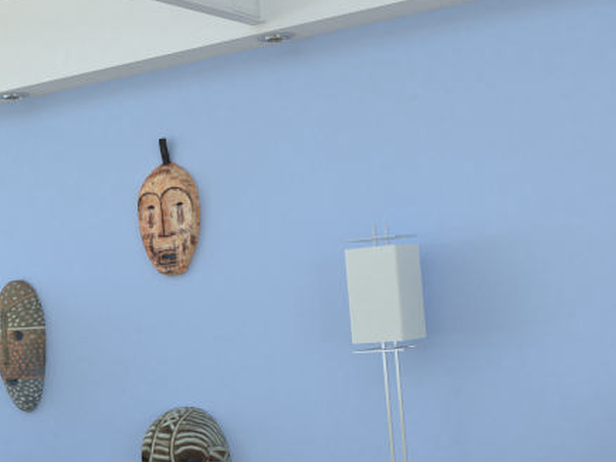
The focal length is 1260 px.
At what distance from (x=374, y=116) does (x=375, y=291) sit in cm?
64

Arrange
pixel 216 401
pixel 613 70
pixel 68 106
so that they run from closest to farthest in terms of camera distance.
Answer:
pixel 613 70, pixel 216 401, pixel 68 106

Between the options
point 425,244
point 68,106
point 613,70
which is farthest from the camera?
point 68,106

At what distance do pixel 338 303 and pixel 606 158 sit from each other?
1.00 m

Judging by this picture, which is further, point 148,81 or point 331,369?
point 148,81

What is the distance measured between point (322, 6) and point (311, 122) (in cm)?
43

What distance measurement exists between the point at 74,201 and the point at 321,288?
114 centimetres

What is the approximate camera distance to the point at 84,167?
486 centimetres

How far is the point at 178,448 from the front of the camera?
445cm

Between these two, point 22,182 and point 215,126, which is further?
point 22,182

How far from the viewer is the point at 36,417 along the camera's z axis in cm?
499

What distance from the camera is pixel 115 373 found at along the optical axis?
4.79 m

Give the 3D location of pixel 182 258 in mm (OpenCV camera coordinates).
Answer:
(-460, 101, 4597)

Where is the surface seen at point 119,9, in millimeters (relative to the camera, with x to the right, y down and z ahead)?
(-676, -797, 4529)

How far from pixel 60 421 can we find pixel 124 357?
16.7 inches

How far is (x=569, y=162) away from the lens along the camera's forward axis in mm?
3956

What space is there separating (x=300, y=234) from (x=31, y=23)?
1.33 metres

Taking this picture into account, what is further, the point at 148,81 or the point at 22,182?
the point at 22,182

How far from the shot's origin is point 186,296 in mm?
4628

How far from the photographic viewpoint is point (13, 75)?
15.7 ft

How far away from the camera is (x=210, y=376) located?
180 inches

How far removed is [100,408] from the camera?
483cm

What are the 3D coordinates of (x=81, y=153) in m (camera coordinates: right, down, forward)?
(-0.88, -0.30, 4.87)
